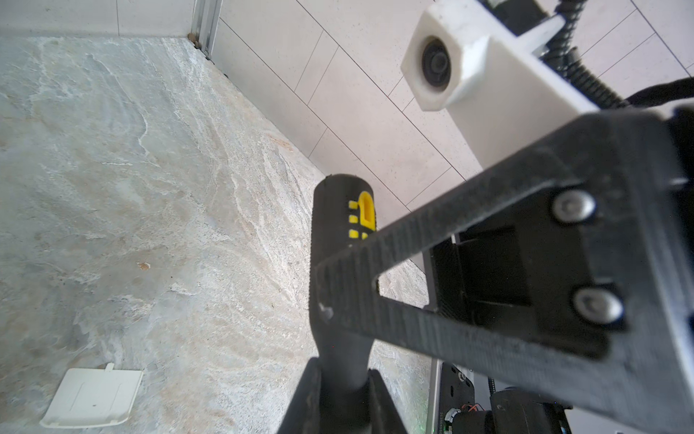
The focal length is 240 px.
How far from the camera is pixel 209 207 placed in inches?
12.80

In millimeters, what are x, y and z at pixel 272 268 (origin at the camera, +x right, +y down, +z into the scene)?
(-86, 49, 333)

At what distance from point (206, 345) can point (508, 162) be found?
11.22 inches

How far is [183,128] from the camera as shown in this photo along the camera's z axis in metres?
0.37

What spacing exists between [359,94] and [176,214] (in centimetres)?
38.0

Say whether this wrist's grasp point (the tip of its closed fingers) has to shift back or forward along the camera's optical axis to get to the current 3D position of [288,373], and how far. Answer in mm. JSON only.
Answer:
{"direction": "forward", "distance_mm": 185}

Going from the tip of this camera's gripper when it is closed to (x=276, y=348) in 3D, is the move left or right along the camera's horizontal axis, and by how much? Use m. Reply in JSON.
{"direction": "left", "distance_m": 0.068}

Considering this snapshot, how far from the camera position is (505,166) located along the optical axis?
0.06 meters

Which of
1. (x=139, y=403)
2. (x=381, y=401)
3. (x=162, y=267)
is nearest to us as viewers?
(x=381, y=401)

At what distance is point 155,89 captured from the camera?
37.3cm

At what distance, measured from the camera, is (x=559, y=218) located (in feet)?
0.20

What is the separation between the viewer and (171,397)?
214 millimetres

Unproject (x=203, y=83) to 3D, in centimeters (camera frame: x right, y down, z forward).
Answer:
(-23.9, -25.0, 43.9)

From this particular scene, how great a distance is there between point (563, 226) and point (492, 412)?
0.34 m

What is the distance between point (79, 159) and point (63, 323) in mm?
170

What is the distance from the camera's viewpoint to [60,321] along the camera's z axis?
19.9 cm

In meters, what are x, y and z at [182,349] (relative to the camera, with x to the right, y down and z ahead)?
(-0.148, 0.107, 0.236)

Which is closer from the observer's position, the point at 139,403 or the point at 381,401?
the point at 381,401

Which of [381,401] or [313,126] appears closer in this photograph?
[381,401]

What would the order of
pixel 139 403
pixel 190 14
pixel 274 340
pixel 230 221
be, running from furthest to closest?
1. pixel 190 14
2. pixel 230 221
3. pixel 274 340
4. pixel 139 403

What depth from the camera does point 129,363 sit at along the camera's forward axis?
0.21 meters

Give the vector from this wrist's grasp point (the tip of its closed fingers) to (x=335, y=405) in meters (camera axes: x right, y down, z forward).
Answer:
(0.001, -0.005, -0.025)

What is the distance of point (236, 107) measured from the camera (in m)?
0.46

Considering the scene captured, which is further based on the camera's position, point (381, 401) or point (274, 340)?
point (274, 340)

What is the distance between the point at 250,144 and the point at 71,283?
0.974 ft

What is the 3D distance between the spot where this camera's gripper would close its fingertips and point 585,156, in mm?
97

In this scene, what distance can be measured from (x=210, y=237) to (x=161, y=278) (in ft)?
0.23
